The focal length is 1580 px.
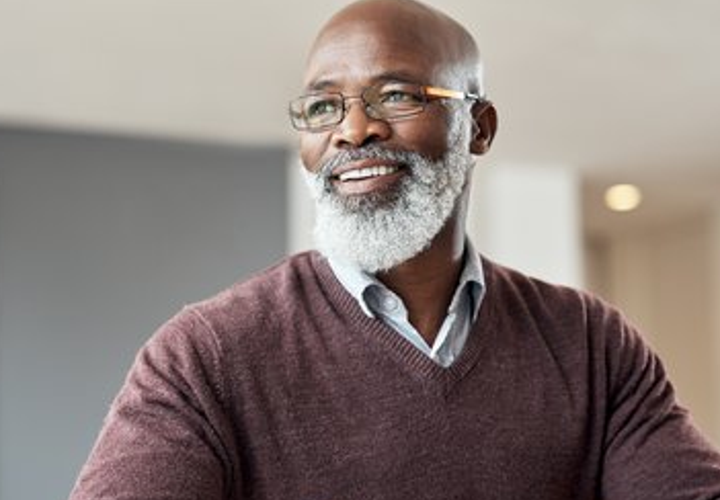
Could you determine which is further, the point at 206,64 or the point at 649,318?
the point at 649,318

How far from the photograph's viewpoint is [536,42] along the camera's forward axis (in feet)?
16.3

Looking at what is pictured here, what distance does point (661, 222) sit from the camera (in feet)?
27.6

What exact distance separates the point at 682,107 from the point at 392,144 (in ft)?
14.3

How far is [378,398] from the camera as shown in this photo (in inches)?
61.2

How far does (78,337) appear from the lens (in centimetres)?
595

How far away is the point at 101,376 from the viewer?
5953 mm

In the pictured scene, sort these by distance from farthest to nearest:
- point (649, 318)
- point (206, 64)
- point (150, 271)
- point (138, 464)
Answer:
1. point (649, 318)
2. point (150, 271)
3. point (206, 64)
4. point (138, 464)

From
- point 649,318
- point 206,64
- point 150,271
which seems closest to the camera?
point 206,64

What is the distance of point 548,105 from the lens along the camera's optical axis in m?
5.81

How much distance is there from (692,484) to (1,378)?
455 cm

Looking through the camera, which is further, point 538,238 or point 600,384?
point 538,238

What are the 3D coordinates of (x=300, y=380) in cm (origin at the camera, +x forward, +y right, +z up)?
(155, -6, -13)

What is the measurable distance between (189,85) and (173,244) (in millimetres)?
952

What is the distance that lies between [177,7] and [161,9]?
0.16 feet

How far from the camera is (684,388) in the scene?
27.7 feet

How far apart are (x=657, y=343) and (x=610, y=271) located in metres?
0.53

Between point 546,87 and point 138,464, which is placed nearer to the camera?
point 138,464

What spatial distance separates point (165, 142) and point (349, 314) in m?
4.71

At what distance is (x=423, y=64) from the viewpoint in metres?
1.74

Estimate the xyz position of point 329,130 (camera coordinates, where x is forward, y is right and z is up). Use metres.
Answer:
(1.68, -0.03, 0.13)

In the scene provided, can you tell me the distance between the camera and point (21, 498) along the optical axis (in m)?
5.73

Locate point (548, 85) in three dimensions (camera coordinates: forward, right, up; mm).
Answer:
(5506, 651, 569)
